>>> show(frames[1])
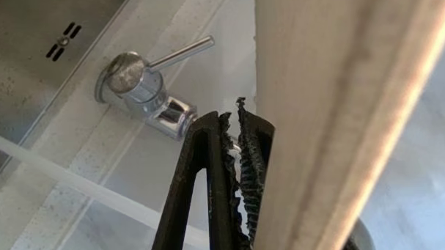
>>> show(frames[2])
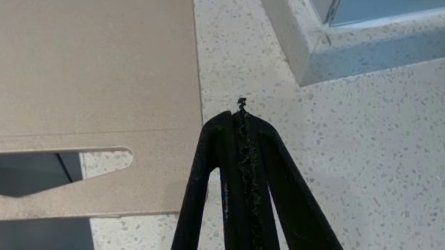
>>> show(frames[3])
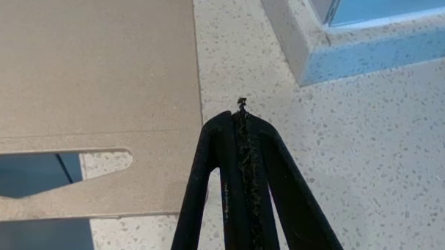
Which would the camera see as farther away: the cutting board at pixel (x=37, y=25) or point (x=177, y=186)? cutting board at pixel (x=37, y=25)
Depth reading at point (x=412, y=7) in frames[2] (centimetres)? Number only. 35.0
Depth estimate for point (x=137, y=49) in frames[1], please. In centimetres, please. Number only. 59.4
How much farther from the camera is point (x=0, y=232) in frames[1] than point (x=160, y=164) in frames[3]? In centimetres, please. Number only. 16.9
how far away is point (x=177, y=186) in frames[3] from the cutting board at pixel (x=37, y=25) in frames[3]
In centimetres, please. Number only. 18.2
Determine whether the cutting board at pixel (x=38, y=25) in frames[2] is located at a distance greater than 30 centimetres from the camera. Yes
